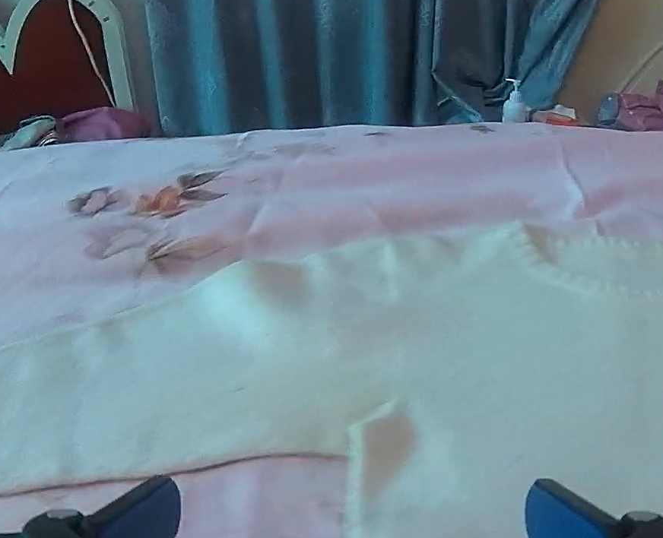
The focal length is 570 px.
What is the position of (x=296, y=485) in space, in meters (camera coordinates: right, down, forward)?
(-0.015, 0.085, 0.212)

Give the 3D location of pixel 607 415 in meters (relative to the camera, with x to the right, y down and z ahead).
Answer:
(0.125, 0.063, 0.227)

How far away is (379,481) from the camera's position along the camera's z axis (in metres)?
0.21

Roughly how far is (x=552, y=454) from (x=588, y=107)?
1.56 metres

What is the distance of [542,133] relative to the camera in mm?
513

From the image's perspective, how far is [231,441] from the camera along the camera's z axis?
23.2 cm

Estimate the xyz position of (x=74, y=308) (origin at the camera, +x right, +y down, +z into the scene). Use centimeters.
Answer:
(-15.8, 2.0, 32.3)

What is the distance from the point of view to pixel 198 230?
0.38m

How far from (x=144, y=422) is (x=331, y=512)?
100mm

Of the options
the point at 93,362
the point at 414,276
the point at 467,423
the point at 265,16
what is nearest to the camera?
the point at 467,423

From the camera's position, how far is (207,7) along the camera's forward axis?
1376mm

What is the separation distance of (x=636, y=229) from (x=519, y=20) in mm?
1263

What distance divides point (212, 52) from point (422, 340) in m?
1.37

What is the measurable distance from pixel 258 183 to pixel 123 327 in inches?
6.81

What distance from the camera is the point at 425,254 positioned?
0.35 meters

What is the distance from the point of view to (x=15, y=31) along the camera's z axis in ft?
4.66

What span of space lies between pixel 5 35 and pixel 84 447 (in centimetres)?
169.3

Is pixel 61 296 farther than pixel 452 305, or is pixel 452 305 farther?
pixel 61 296

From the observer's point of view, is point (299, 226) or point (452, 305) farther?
point (299, 226)

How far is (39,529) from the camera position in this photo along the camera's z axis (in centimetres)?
8.1

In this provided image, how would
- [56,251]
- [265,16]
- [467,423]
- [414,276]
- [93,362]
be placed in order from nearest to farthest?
[467,423], [93,362], [414,276], [56,251], [265,16]

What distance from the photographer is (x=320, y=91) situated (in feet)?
5.07

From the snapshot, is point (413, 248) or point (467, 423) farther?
point (413, 248)
